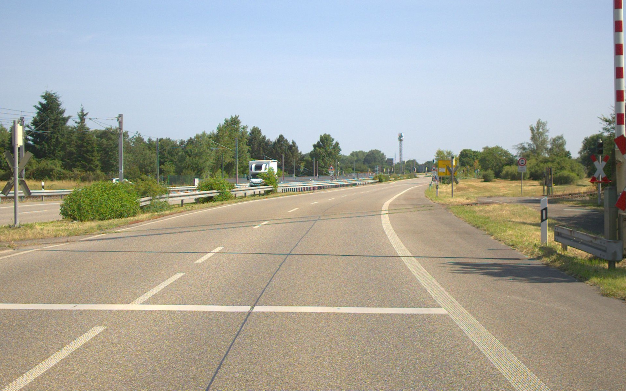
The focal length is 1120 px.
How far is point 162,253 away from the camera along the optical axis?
821 inches

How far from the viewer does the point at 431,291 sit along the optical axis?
1471 cm

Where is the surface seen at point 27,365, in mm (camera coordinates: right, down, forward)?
(-2243, 1367, 8839)

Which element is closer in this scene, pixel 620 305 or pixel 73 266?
pixel 620 305

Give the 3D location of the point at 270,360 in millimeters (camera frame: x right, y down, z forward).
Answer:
(-327, 1369, 9119)

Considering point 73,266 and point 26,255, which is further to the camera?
point 26,255

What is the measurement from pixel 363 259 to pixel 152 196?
89.6 feet

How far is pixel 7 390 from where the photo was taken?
7843 mm

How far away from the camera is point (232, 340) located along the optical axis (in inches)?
404

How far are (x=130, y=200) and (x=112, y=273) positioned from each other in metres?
22.6

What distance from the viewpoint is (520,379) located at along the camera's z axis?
846 centimetres

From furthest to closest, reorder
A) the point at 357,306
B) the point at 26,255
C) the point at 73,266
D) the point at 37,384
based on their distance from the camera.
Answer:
the point at 26,255 > the point at 73,266 > the point at 357,306 > the point at 37,384

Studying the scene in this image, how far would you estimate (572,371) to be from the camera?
8.86 metres

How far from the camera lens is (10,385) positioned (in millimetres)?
8018

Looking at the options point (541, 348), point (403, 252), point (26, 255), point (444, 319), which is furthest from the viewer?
point (403, 252)

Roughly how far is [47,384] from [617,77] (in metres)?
13.9

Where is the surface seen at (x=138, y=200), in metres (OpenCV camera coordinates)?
(-6.18, 0.32, 39.96)

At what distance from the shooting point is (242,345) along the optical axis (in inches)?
392

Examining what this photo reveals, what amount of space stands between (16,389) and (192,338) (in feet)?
8.78

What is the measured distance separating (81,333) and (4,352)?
1187 mm

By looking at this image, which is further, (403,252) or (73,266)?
(403,252)

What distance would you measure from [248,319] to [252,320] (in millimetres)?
48

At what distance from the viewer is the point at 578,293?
14.6m
